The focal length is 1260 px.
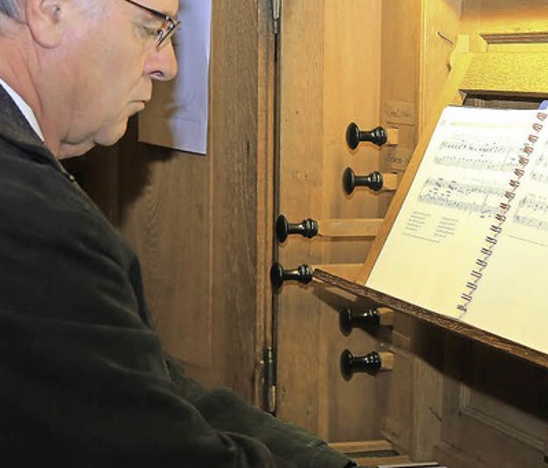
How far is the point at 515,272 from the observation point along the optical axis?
1.81m

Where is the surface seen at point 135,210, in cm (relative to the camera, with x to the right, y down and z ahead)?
(-31, -5, 286)

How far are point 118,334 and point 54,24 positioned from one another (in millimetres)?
458

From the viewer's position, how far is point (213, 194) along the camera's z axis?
256 centimetres

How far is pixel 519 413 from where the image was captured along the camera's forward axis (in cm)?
217

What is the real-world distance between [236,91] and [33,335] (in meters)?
1.29

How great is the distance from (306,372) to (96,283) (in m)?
1.29

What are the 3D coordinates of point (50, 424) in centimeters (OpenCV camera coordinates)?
(-22, 19, 125)

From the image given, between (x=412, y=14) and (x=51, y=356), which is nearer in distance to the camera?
(x=51, y=356)

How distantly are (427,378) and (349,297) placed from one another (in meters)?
0.23

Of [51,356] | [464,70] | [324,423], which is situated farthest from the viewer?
[324,423]

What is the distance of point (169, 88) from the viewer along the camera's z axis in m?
2.68

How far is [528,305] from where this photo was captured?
5.75 ft

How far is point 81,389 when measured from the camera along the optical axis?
4.11 feet

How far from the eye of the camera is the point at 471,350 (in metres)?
2.31

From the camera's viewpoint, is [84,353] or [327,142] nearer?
[84,353]

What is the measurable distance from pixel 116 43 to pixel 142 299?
0.35 m

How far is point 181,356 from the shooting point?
2.72m

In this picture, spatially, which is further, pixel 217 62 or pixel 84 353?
pixel 217 62

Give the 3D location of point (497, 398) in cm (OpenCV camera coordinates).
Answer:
(40, 29, 224)

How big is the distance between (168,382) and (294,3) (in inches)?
49.0

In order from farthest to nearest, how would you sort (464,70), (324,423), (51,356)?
(324,423) → (464,70) → (51,356)

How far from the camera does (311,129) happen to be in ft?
8.09
